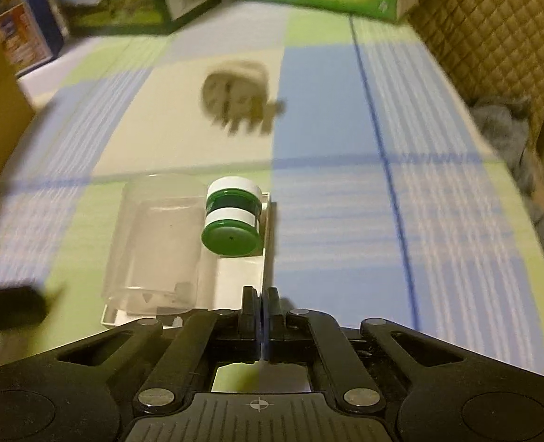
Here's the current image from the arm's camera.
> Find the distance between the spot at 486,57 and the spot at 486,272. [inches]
about 21.3 in
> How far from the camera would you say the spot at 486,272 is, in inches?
about 6.5 in
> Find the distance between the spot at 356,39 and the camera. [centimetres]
about 33.2 cm
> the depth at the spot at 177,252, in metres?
about 0.198 m
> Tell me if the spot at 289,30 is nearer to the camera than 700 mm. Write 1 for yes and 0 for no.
1
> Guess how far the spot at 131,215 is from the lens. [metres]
about 0.223 m
